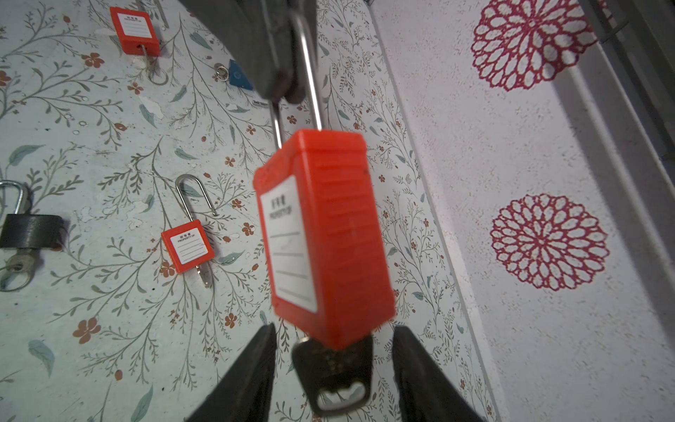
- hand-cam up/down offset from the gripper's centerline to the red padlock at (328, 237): Up 0.06m.
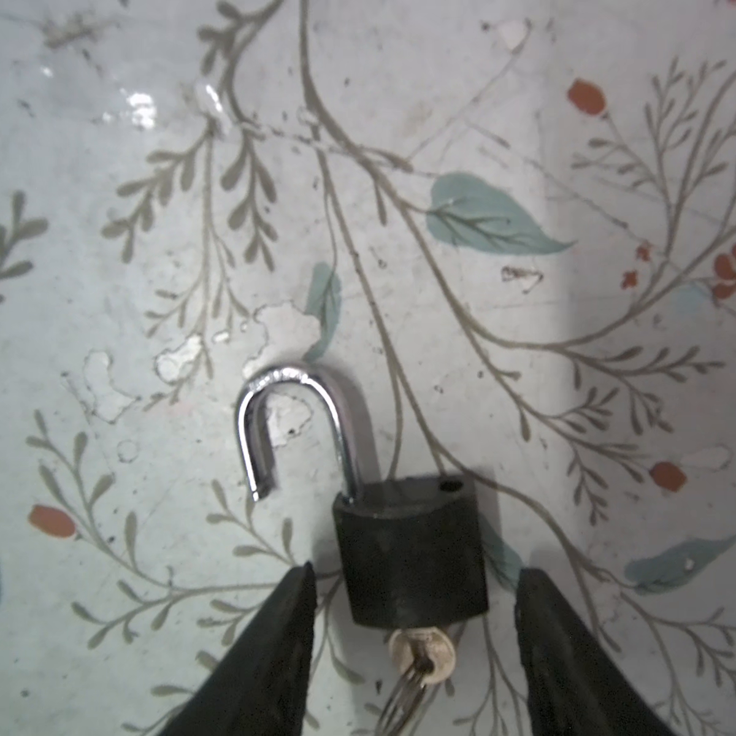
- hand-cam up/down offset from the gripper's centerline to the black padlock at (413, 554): Up 0.01m.
